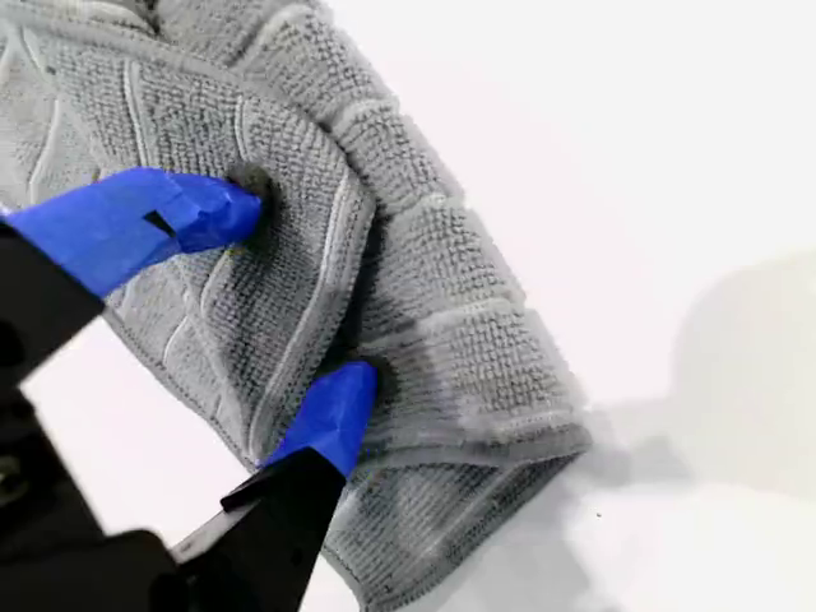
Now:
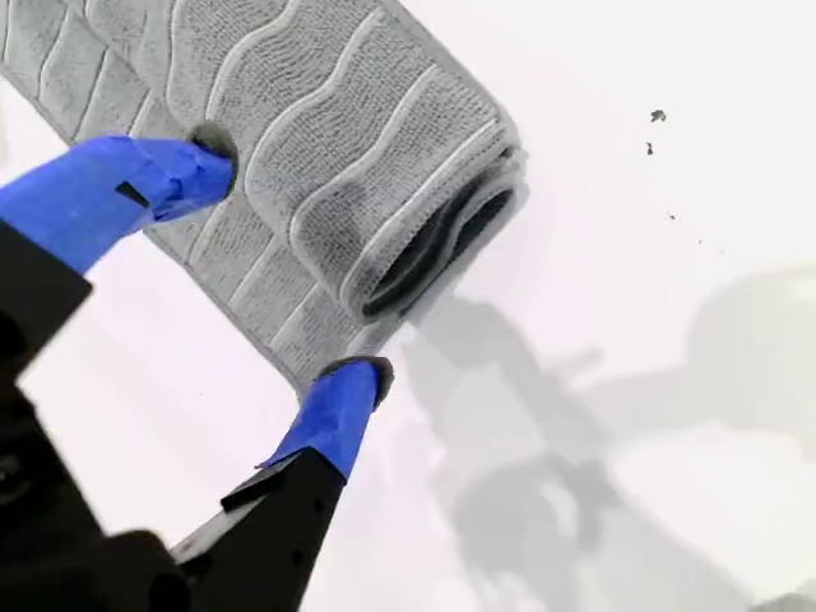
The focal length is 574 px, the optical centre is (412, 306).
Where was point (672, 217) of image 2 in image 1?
out of view
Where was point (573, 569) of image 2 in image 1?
out of view
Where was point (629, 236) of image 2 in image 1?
out of view
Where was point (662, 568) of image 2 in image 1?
out of view
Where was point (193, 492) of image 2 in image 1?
out of view
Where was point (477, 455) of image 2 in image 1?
out of view
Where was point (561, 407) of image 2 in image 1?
out of view
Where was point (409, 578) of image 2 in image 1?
out of view
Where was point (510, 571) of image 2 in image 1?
out of view
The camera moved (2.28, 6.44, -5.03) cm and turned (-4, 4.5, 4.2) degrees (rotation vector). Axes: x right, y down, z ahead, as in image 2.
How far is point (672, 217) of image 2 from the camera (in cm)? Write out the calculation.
Match in image 1: out of view, so can't triangulate
Depth ~ 15.3 cm
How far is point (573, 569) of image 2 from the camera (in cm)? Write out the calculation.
Match in image 1: out of view, so can't triangulate
Depth ~ 19.3 cm
